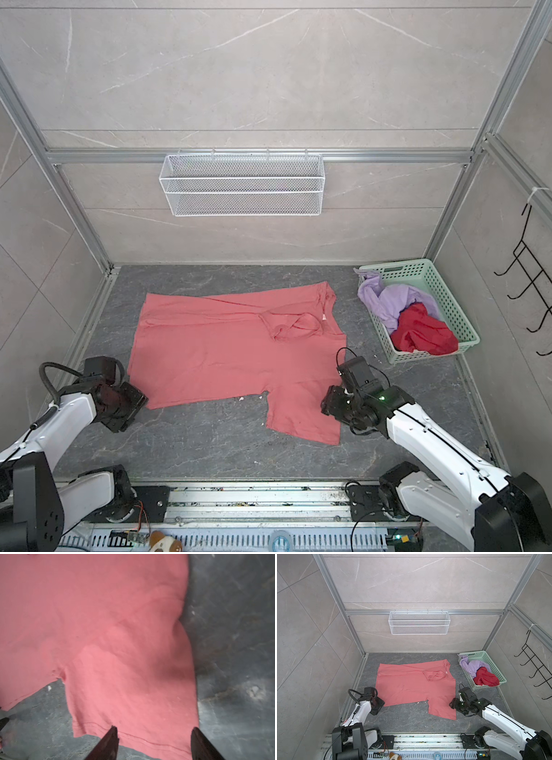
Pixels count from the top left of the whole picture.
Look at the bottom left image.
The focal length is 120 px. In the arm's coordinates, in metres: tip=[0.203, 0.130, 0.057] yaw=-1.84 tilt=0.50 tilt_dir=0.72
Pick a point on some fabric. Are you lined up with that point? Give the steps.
Fabric: at (110, 638)
Going straight down, the gripper lands at: (171, 702)
Gap right in the image ≈ -0.077 m
Gap up in the image ≈ 0.065 m
Image right, in the arm's axes = (cos(yaw), sin(yaw)) = (cos(-1.84), sin(-1.84)) = (-0.266, -0.964)
Image up, in the arm's axes = (-sin(yaw), cos(yaw)) = (0.964, -0.266)
Move = gap right × image right + gap up × image up = -0.077 × (-0.266, -0.964) + 0.065 × (0.964, -0.266) = (0.083, 0.057) m
Goal = tip + move = (0.203, 0.130) + (0.083, 0.057) = (0.286, 0.187) m
Length of the move = √(0.083² + 0.057²) = 0.101 m
Lined up (within 0.02 m)? 0.101 ≥ 0.02, so no
